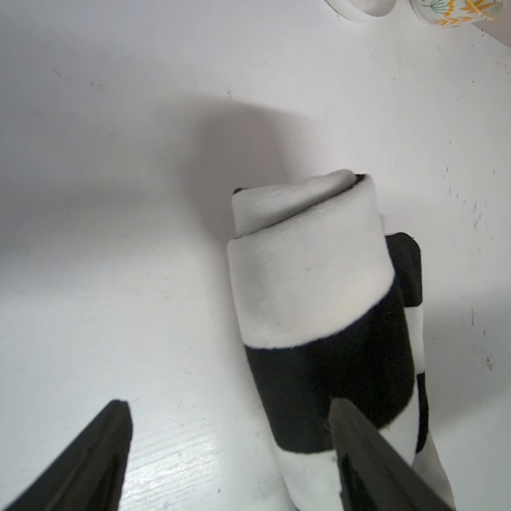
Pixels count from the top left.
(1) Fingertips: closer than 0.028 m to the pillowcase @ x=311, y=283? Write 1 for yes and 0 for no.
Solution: 0
